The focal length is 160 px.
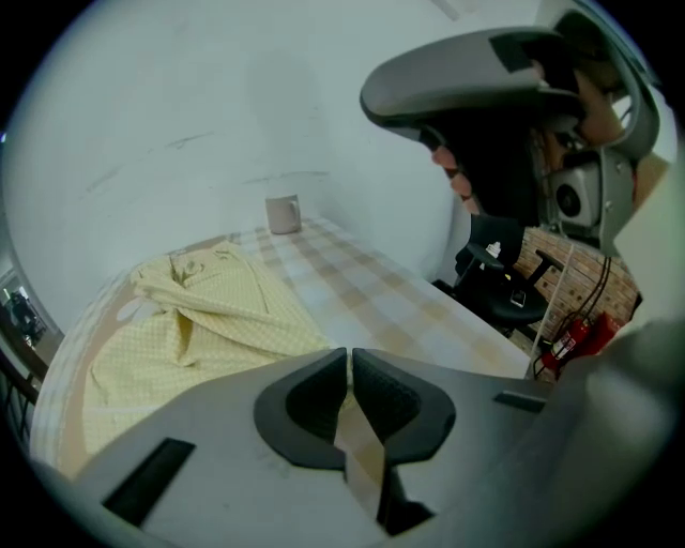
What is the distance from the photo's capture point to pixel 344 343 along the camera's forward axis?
14.4 cm

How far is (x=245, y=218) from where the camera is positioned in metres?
0.419

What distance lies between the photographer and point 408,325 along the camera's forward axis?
0.530 ft

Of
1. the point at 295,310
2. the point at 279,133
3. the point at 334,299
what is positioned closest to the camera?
the point at 295,310

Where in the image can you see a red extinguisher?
[573, 337]

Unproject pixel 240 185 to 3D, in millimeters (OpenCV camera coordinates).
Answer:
(-291, -241, 369)

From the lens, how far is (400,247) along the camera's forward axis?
0.839m

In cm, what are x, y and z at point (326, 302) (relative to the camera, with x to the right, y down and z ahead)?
(-2.3, 3.7, 19.3)

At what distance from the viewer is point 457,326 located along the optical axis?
154mm

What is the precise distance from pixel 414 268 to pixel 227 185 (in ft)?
3.420

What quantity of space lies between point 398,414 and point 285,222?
15.80 inches

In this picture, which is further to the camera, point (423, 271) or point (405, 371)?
point (423, 271)

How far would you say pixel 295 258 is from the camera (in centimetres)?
28.3

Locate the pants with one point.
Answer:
(203, 309)

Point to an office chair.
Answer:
(503, 289)

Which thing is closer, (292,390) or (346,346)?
(292,390)

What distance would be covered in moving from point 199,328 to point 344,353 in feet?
0.532

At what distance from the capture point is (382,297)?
7.88 inches

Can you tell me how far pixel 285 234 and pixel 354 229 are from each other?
32.3 centimetres

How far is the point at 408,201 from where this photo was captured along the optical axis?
0.708 meters
